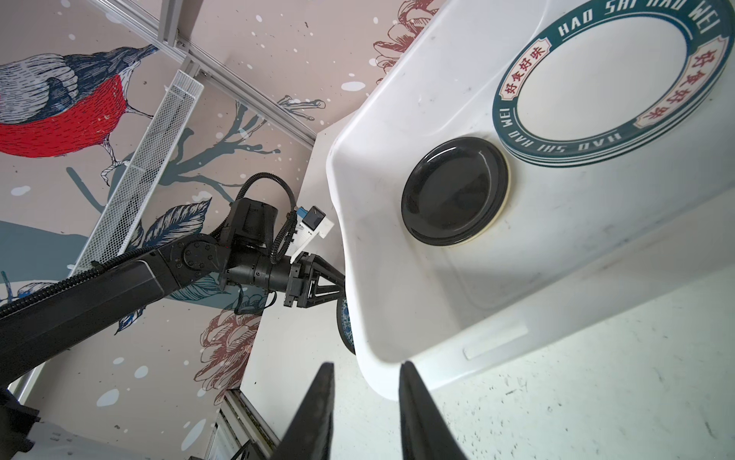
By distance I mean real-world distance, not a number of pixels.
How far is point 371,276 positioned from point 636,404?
0.224 metres

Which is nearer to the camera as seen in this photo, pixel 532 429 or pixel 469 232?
pixel 532 429

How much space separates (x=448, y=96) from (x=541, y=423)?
1.172 feet

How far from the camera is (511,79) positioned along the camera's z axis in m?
0.329

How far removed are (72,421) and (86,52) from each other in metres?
0.700

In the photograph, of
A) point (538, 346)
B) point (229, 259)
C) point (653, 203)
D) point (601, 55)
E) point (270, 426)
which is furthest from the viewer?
point (270, 426)

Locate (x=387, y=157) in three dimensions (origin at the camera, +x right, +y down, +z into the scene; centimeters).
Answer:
(3.2, -9.9, 40.0)

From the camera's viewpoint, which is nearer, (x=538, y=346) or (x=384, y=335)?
(x=538, y=346)

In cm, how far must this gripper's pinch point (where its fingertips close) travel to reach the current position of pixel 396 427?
29.7

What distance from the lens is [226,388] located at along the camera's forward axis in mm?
687

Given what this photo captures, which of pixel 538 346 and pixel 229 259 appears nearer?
pixel 538 346

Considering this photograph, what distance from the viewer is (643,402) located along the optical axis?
192mm

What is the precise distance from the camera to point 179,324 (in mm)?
628

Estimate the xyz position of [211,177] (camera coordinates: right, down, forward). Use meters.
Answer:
(-0.413, -0.121, 0.687)

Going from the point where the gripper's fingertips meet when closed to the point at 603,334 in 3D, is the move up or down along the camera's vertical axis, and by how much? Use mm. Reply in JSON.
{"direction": "down", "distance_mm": 36}

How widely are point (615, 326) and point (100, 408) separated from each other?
86.5 centimetres

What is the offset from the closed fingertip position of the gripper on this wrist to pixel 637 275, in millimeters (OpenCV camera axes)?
(121, -30, 19)

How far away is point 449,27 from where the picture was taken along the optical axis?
0.975ft

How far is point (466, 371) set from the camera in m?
0.151

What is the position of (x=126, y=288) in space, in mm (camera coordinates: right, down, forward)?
(-288, 69, 310)

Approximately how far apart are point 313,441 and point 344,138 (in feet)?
1.145

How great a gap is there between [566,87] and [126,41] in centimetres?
85.6

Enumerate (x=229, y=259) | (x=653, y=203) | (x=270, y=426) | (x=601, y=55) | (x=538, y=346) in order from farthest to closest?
1. (x=270, y=426)
2. (x=229, y=259)
3. (x=601, y=55)
4. (x=653, y=203)
5. (x=538, y=346)

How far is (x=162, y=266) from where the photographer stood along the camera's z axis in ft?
1.080

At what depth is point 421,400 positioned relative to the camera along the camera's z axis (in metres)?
0.074

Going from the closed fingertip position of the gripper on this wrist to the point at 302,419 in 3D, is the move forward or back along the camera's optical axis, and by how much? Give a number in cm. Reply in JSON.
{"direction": "back", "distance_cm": 2.7}

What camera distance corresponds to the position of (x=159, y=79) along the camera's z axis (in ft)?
2.035
